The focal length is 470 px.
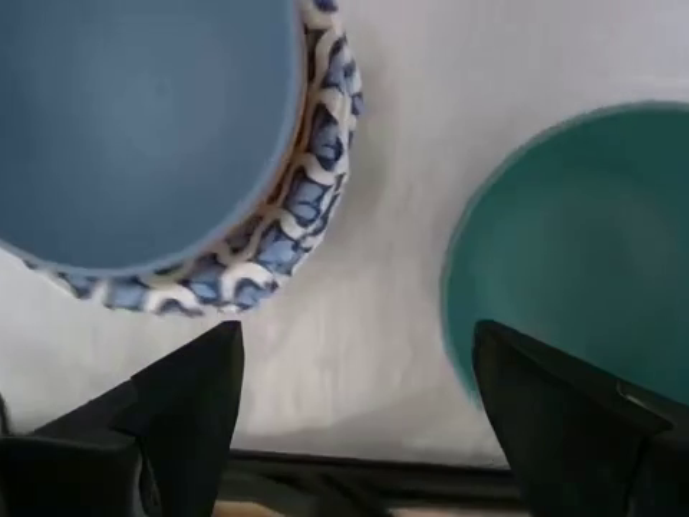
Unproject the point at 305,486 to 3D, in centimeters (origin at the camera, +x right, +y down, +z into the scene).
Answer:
(-2.0, 11.4, 23.0)

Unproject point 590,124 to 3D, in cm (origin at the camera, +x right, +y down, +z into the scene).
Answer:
(7.3, -4.0, 14.4)

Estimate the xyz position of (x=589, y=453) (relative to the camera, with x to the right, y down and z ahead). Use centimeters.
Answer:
(3.6, 2.9, 7.0)

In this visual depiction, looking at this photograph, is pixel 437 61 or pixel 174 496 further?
pixel 437 61

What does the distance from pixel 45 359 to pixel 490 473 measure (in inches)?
10.19

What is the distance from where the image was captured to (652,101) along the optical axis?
0.210 m

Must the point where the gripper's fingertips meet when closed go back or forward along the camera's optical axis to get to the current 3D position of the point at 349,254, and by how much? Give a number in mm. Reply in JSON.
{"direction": "forward", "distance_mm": 109}

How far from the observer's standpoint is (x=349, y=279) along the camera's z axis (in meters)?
0.220

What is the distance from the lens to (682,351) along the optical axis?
19.5 centimetres

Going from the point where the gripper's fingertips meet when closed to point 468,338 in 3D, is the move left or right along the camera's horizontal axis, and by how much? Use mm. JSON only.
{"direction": "right", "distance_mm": 48}

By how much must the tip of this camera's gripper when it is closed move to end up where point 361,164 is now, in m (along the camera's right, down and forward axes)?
(0.004, -0.063, 0.104)

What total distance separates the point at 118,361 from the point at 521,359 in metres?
0.245

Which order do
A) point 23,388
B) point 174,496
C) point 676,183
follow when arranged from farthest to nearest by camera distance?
point 23,388
point 676,183
point 174,496

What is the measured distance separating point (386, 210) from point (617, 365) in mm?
119

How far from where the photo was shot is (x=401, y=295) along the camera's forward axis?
221 millimetres

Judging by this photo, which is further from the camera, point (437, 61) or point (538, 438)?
point (437, 61)

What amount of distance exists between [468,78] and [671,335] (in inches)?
5.42

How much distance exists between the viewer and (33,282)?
0.264m

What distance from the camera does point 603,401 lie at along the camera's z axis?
2.74 inches

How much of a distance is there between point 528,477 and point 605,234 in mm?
154

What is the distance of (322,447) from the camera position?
23.0 centimetres

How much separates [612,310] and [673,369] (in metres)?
0.031

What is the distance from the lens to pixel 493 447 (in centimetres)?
22.6

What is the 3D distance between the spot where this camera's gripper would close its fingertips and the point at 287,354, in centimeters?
12.1

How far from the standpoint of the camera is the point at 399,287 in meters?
0.220

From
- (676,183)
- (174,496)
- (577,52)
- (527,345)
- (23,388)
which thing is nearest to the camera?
(174,496)

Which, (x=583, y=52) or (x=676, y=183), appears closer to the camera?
(x=676, y=183)
